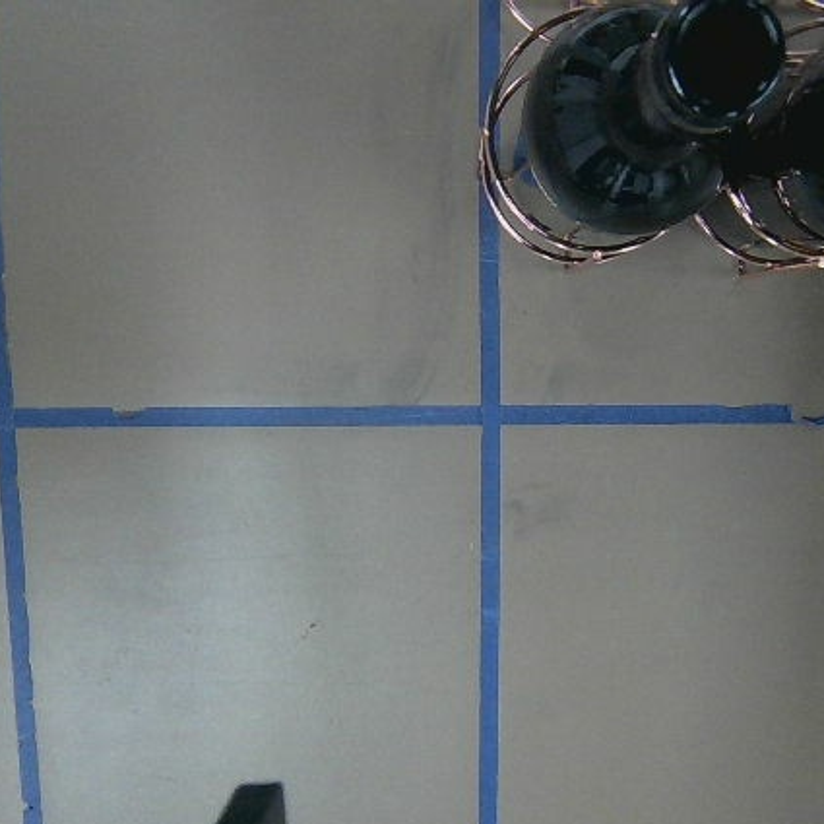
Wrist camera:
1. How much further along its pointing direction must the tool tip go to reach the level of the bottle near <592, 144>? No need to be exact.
0.13 m
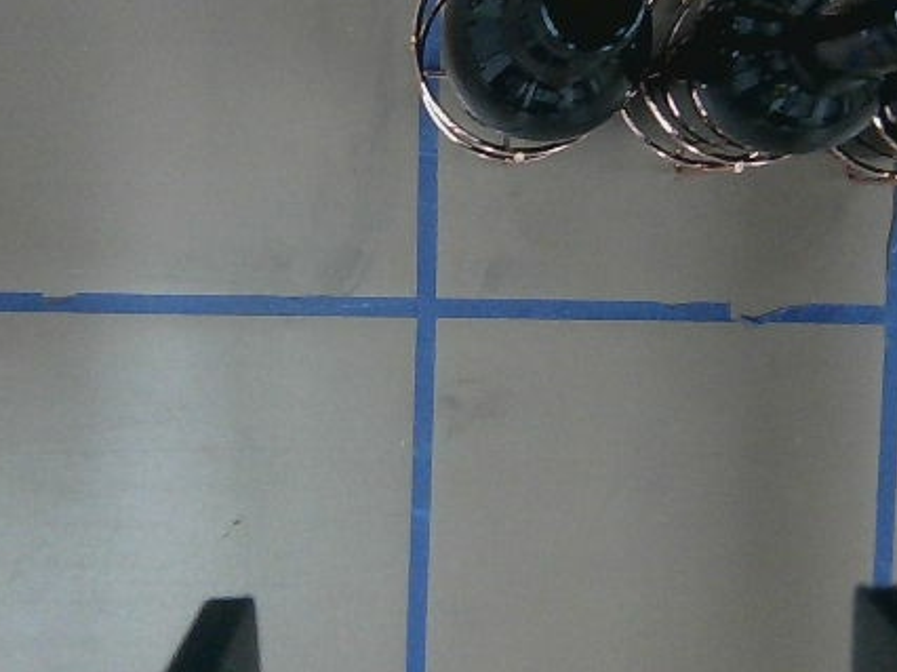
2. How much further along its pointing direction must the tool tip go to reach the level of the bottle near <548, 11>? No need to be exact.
0.09 m
